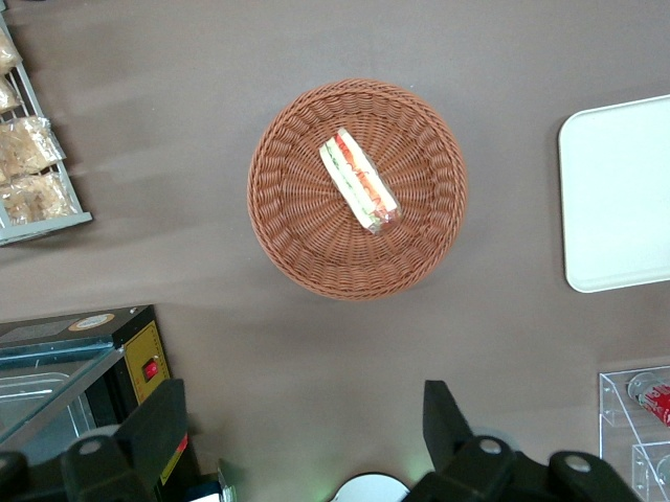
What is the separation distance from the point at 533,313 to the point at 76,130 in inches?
29.20

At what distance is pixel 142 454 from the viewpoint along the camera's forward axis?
116 mm

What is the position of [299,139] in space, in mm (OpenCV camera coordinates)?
(-53, -164, 568)

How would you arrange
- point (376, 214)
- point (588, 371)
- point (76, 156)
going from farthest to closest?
1. point (588, 371)
2. point (76, 156)
3. point (376, 214)

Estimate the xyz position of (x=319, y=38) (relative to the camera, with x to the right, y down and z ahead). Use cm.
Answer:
(-2.5, -29.8, 55.1)

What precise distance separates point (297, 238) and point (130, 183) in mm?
266

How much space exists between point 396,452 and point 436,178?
470mm

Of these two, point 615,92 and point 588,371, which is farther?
point 588,371

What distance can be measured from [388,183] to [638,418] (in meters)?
0.568

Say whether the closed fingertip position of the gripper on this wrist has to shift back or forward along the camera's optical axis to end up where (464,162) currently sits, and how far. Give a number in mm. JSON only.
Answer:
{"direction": "forward", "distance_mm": 364}

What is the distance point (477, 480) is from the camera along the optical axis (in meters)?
0.090

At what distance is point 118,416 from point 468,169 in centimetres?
59.7

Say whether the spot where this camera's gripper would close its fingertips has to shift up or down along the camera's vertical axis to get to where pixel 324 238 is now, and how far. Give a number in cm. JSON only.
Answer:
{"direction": "up", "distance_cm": 7.8}

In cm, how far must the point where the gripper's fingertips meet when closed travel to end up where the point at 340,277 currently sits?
43.4

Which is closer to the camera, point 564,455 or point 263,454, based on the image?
point 564,455

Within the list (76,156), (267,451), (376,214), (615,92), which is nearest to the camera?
(376,214)

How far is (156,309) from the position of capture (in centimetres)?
65.3

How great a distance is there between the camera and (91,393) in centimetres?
54.0

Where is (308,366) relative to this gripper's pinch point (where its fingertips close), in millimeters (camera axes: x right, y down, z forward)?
(-37, 129, 504)

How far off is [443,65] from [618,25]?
230 millimetres

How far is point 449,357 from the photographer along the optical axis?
0.655 meters

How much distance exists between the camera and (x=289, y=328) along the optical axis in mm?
653

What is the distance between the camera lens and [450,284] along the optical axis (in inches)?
24.66

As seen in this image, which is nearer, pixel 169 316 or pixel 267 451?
pixel 169 316

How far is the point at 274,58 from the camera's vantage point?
55.9 centimetres

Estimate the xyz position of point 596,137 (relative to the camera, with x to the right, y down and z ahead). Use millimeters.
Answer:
(362, -167, 565)

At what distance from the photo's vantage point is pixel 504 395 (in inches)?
26.27
